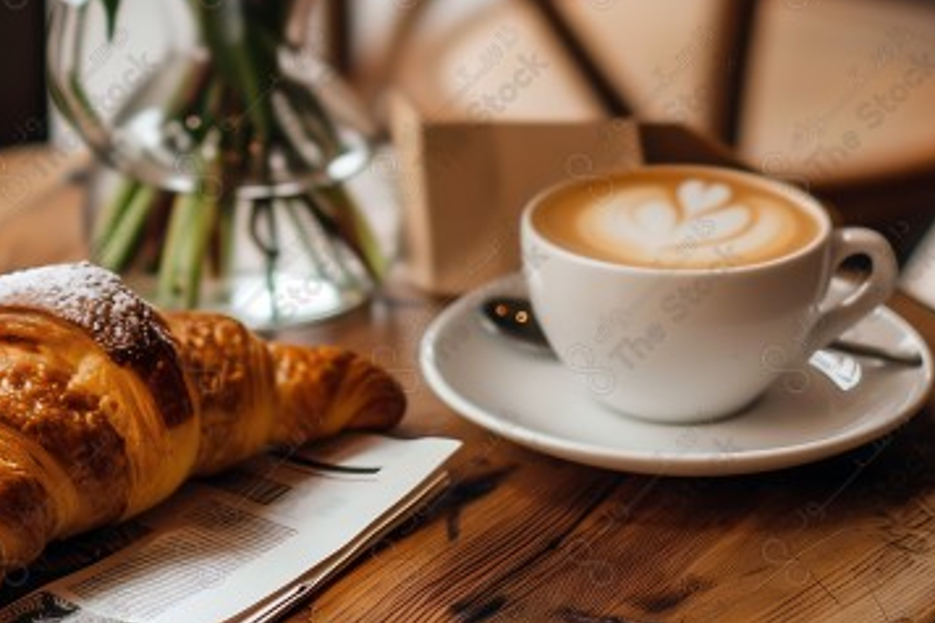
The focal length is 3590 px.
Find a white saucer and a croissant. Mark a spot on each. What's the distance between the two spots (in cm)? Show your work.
White saucer: pixel (684, 451), depth ≈ 108.1 cm
Croissant: pixel (74, 427), depth ≈ 102.1 cm
Offset in the image plane ≈ 17.9 cm
Depth offset = 108.1 − 102.1 = 6.0 cm
Straight-line distance = √(offset in the image plane² + depth offset²) = √(17.9² + 6.0²) = 18.9 cm
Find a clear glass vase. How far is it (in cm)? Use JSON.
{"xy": [218, 129], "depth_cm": 120.1}
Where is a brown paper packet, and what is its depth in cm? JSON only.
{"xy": [485, 184], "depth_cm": 123.4}
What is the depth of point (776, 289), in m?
1.075
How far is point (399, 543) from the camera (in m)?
1.052
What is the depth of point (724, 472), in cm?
106.5
